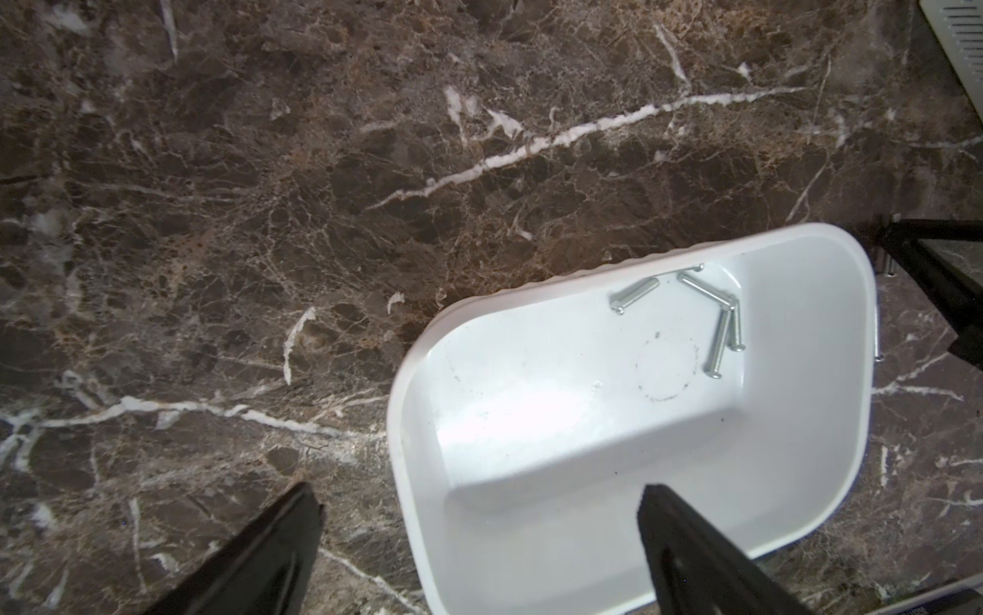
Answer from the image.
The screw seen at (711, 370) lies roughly two hundred twelve millimetres from the fingertips.
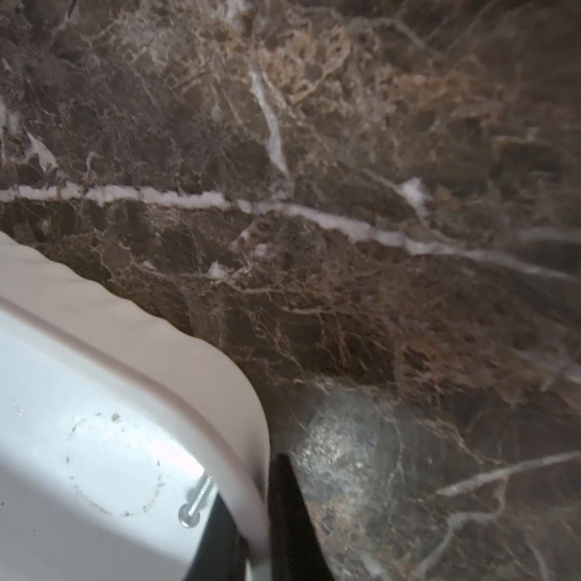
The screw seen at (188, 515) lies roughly seventy millimetres from the fingertips.
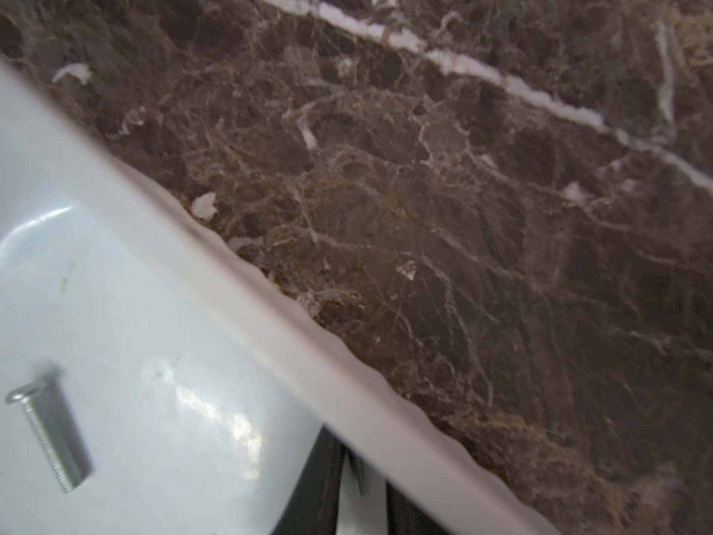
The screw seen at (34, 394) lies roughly one hundred five millimetres from the fingertips.
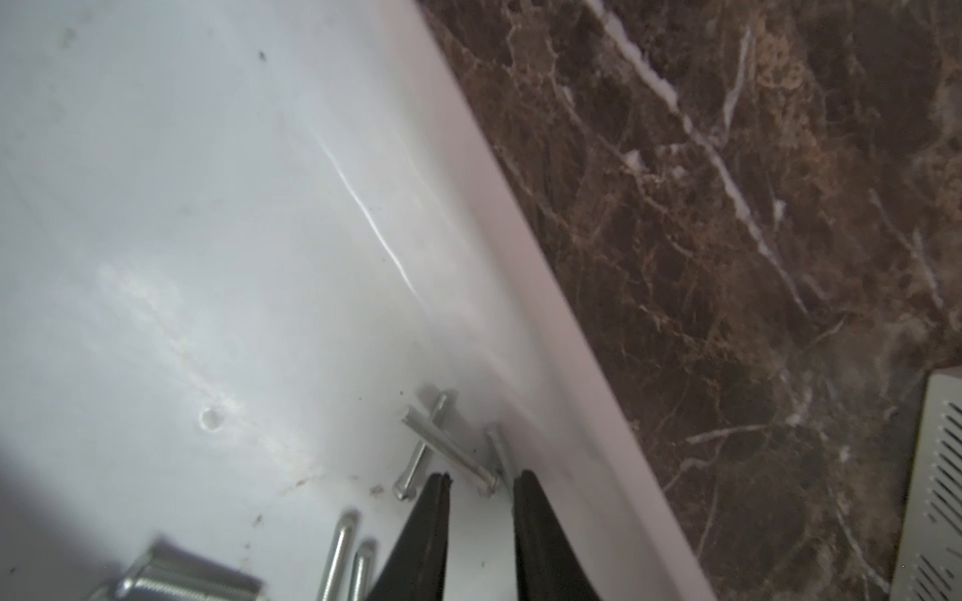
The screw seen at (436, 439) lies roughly twenty-three millimetres from the fingertips.
